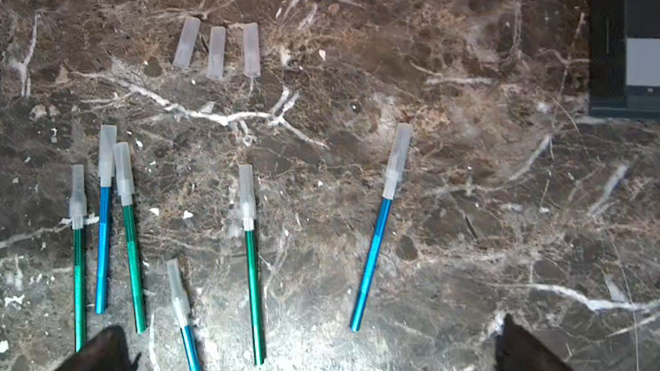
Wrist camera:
1. In the wrist camera image, does the translucent greyish plastic cap located at (185, 46) need to be moved right or left to be at the translucent protective cap located at (402, 139)?
Right.
2. The translucent protective cap located at (402, 139) is the goal: which vertical direction on screen gets the translucent greyish plastic cap located at (185, 46) there?
Down.
